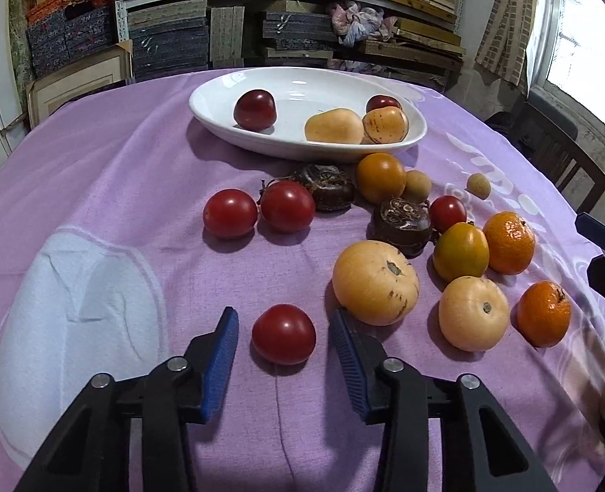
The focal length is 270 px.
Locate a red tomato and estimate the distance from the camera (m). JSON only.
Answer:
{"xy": [283, 334], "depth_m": 0.103}

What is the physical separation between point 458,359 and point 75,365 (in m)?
0.208

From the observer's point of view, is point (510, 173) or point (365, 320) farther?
point (510, 173)

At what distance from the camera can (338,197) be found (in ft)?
0.567

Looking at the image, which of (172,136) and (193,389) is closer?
(193,389)

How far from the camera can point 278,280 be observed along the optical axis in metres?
0.145

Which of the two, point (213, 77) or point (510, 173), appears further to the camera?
point (213, 77)

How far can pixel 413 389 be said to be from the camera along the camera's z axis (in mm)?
66

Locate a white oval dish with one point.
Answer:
(412,135)

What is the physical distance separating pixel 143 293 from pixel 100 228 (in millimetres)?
67

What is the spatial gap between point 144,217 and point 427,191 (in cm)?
21.0

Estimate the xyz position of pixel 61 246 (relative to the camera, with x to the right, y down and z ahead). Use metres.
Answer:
(-0.151, 0.000, 0.118)

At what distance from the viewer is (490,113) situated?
1.174 meters

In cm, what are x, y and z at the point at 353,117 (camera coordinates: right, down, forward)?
(4.1, -10.0, 19.0)

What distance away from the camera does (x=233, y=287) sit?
138mm

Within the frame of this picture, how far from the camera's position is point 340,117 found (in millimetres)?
186

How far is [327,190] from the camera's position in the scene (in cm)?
17.1

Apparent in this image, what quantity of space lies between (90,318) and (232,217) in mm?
103

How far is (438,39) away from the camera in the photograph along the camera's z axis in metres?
1.046
